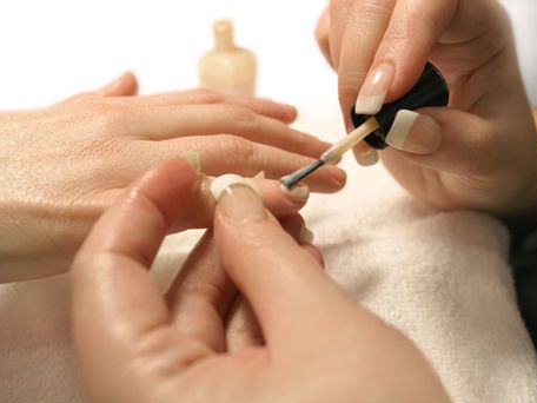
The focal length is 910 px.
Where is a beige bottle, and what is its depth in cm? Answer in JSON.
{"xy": [229, 64], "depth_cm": 50.1}
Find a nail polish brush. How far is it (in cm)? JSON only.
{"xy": [379, 121], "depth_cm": 33.5}
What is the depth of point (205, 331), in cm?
30.3
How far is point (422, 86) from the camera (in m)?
0.34
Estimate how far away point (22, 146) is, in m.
0.37
